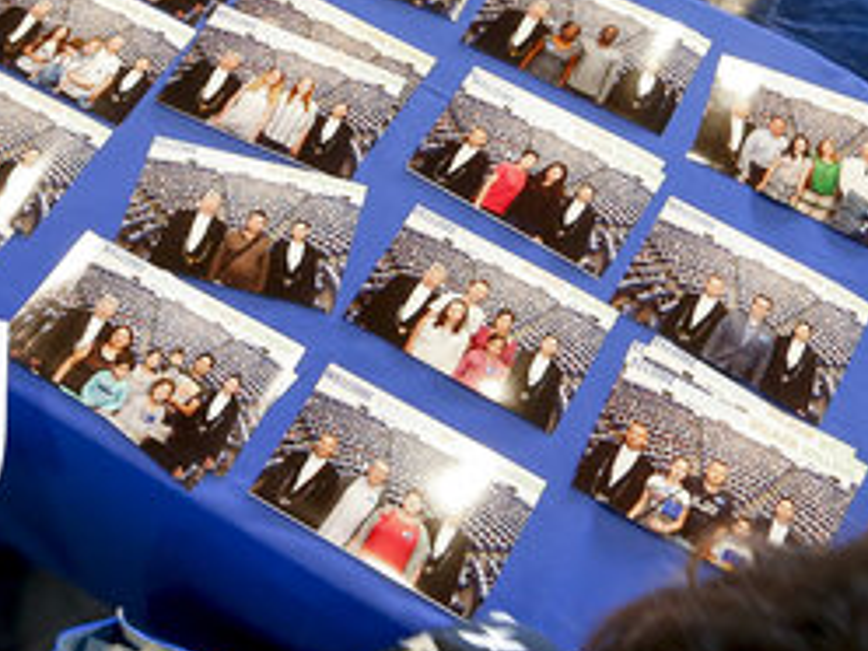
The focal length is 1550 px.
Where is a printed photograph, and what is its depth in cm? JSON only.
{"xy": [712, 463], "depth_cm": 114.3}
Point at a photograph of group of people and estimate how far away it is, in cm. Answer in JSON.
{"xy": [400, 491], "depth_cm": 112.1}
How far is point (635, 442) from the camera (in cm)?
115.1
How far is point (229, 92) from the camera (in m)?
1.320
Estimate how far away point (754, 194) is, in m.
1.286
